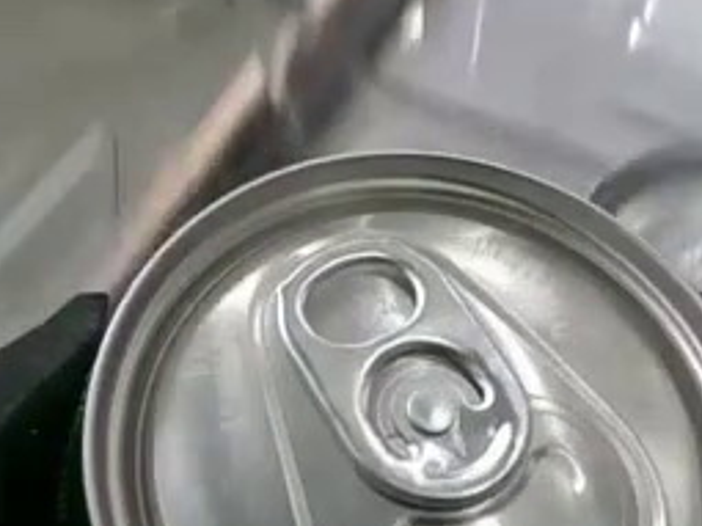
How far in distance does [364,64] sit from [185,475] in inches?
11.18

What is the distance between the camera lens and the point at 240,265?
0.09 metres

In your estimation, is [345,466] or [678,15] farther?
[678,15]

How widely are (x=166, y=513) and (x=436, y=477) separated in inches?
0.90

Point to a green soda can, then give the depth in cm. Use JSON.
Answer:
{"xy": [433, 414], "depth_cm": 8.0}

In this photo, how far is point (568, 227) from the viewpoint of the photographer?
0.297 ft

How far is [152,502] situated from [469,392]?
2.9 cm

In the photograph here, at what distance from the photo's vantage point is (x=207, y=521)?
0.08 metres

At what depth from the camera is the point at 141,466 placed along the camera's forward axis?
0.08m

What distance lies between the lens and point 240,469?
0.08 m

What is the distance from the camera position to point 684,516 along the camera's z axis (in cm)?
7.8

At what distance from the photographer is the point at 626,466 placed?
8.1 cm

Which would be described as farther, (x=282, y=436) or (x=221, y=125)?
(x=221, y=125)

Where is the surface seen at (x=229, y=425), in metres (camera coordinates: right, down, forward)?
(-0.011, 0.014, 0.080)

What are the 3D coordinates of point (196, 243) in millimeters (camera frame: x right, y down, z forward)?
(-15, -2, 87)

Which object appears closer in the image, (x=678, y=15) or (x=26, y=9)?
(x=678, y=15)

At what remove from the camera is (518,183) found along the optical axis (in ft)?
0.30
